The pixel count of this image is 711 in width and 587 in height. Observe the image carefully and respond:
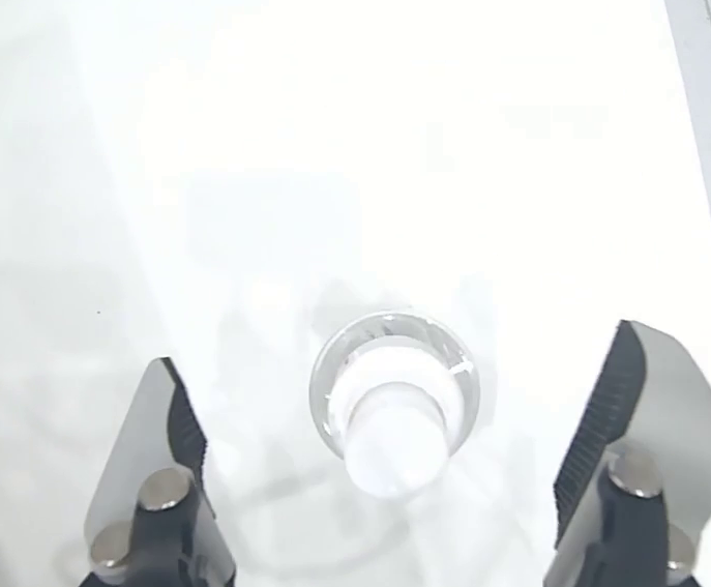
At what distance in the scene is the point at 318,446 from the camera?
207 millimetres

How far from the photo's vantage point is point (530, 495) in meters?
0.20

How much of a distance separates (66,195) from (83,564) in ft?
0.50

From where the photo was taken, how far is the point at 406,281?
0.664 ft

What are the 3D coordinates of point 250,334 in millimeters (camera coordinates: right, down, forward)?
(-43, 19, 207)

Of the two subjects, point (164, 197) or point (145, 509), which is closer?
point (145, 509)

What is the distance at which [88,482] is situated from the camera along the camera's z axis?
214mm

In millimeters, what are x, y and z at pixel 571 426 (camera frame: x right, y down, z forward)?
(90, 58, 201)

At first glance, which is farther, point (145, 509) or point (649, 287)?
point (649, 287)

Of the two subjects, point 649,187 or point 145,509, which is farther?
point 649,187

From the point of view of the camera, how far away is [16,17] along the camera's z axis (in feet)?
0.68

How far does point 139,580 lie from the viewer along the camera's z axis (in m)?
0.07

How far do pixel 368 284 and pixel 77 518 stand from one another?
0.510ft

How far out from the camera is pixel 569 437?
0.20 m

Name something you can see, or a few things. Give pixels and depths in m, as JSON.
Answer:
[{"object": "table", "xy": [179, 85], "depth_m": 0.204}]

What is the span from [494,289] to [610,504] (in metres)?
0.14

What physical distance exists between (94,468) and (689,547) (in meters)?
0.22

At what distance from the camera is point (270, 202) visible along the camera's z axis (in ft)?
0.67
